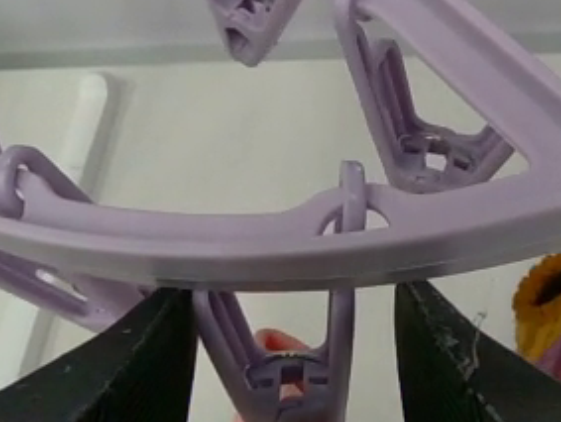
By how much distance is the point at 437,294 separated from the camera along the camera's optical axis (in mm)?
129

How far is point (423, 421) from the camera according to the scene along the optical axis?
0.359 feet

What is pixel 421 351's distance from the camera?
0.11 m

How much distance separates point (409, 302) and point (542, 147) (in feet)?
0.11

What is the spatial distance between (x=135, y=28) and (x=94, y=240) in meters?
0.64

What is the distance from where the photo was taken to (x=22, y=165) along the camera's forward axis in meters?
0.13

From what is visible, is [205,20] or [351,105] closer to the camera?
[351,105]

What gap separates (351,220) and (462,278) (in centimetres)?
43.3

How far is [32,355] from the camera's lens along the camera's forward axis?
0.58 meters

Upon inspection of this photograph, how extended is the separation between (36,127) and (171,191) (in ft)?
0.55

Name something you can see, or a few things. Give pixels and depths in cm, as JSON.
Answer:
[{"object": "peg", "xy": [298, 393], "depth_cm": 14.9}]

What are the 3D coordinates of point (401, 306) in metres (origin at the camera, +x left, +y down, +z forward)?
(-0.021, 0.016, 0.132)

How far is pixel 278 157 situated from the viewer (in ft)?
2.05

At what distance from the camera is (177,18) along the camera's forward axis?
0.70m

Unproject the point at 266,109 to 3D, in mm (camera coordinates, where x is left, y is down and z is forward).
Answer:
(11, -86, 655)

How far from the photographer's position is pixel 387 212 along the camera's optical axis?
114mm
